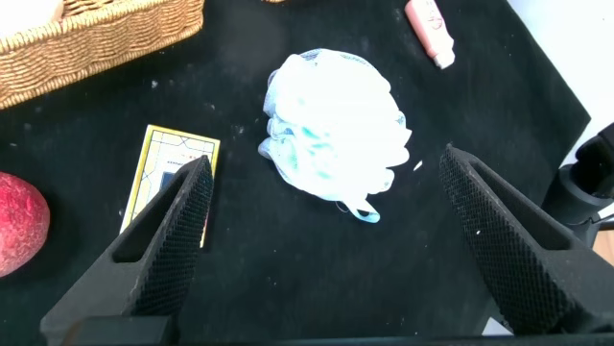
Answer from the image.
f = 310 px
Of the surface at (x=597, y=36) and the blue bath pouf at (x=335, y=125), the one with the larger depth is the surface at (x=597, y=36).
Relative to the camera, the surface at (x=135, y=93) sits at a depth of 28.4 centimetres.
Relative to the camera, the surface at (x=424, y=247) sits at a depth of 36.9 centimetres.
